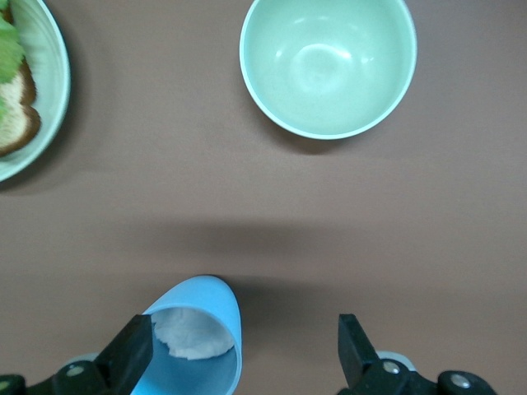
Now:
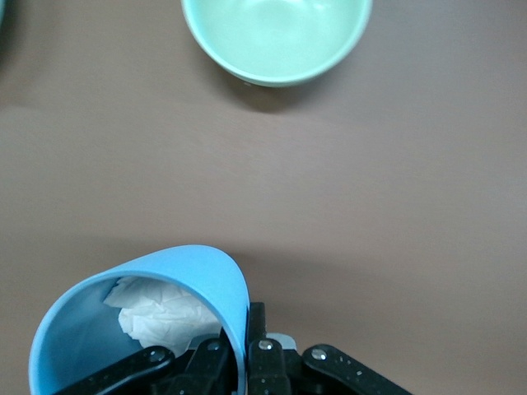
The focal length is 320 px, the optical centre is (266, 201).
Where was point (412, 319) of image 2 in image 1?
[462, 330]
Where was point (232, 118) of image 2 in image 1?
[284, 162]
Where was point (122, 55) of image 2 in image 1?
[176, 113]
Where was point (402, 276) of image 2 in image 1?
[451, 292]
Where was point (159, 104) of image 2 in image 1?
[215, 156]
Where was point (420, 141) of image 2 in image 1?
[461, 166]
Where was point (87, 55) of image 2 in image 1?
[144, 116]
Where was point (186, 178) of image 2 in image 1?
[246, 221]
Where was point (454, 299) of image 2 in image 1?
[500, 309]
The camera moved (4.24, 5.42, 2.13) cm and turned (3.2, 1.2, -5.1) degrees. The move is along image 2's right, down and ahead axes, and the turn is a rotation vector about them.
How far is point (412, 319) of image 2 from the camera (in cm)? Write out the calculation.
Same point in image 1: (462, 330)
Lens distortion: small
With the camera's turn undone = (462, 330) rotated by (-3.2, -1.2, 5.1) degrees = (445, 367)
Parallax in y = 367 - 319 = 48 px
Pixels from centre = 367 - 201 = 166 px
Depth = (focal length * move down - pixels from centre * move ahead) / parallax = (320 * 5.42 - 166 * 2.13) / 48 = (1734.4 - 353.58) / 48 = 1380.82 / 48 = 28.8 cm
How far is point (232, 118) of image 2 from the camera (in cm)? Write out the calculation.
Same point in image 1: (284, 162)
Lens distortion: small
With the camera's turn undone = (284, 162) rotated by (-3.2, -1.2, 5.1) degrees = (280, 181)
Parallax in y = 181 - 118 = 63 px
Pixels from centre = 181 - 201 = -20 px
Depth = (focal length * move down - pixels from centre * move ahead) / parallax = (320 * 5.42 - (-20) * 2.13) / 63 = (1734.4 - (-42.6)) / 63 = 1777 / 63 = 28.2 cm
